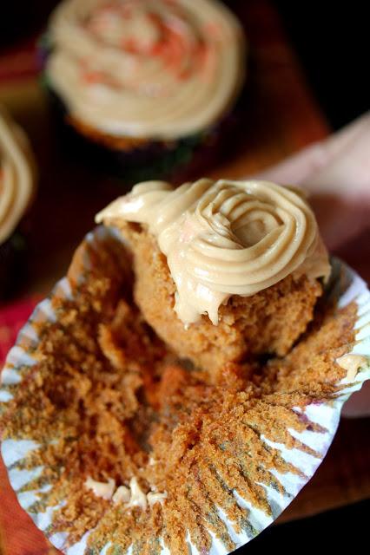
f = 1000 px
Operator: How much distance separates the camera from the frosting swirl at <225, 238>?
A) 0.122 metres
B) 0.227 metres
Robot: B) 0.227 metres
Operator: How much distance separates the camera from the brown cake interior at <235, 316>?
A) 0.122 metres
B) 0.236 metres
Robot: B) 0.236 metres
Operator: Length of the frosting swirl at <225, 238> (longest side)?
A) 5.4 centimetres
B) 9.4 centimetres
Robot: A) 5.4 centimetres
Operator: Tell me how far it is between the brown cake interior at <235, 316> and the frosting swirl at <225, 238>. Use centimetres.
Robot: 2.1 centimetres.
